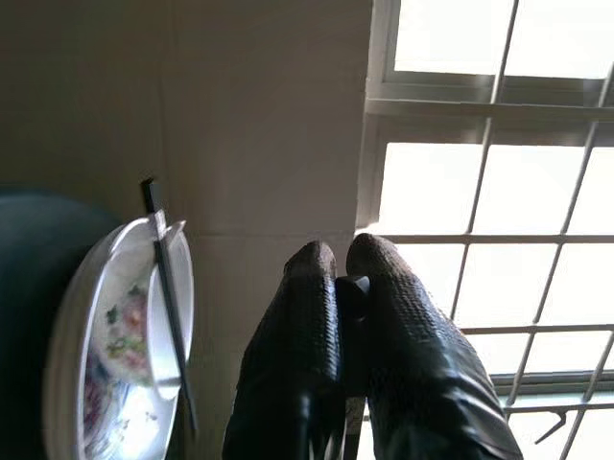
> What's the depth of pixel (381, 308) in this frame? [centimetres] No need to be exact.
7
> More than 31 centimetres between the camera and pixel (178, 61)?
yes
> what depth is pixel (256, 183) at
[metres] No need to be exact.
0.51
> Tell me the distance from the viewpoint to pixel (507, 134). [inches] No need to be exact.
23
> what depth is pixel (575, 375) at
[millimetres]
830
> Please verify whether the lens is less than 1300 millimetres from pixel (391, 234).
yes
